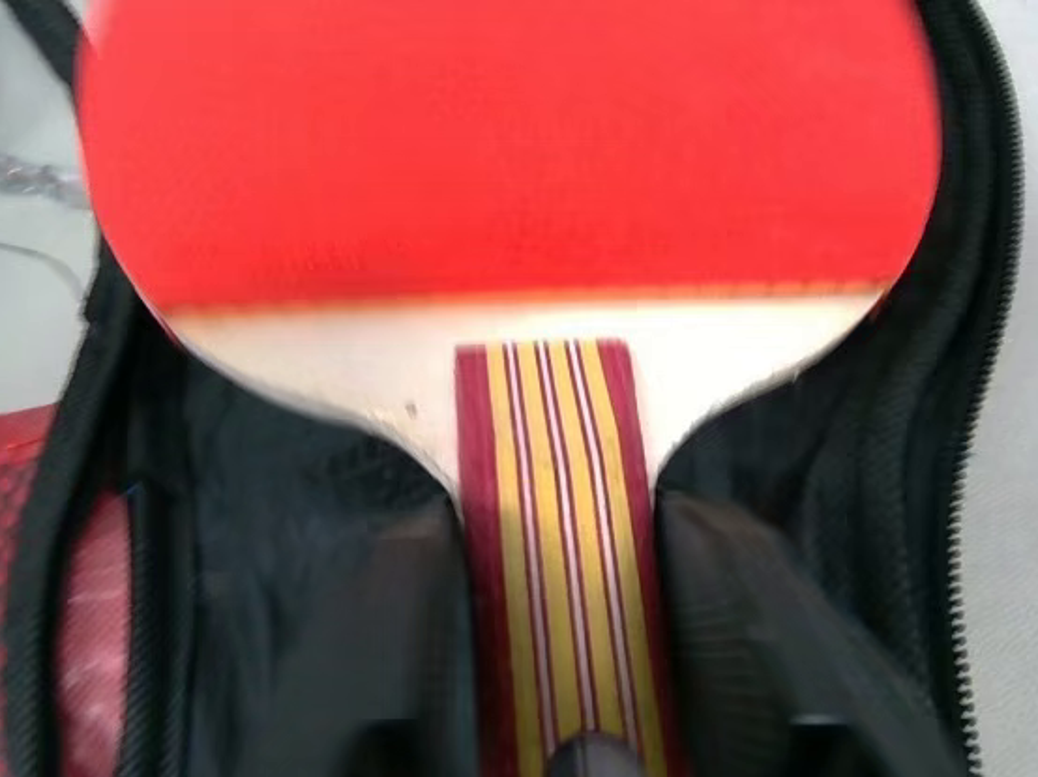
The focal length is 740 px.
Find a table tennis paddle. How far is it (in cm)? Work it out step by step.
Pixel: (347, 191)
Edges: (113, 243), (915, 243)
Size in the image = 915 - 113 = 802 px
Real size ~ 13.0 cm
Distance from the camera = focal length * real size / size in the image = 740 * 13.0 / 802 = 12.0 cm
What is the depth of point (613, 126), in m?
0.121
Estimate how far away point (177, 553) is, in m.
0.131
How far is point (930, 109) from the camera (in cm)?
13.0
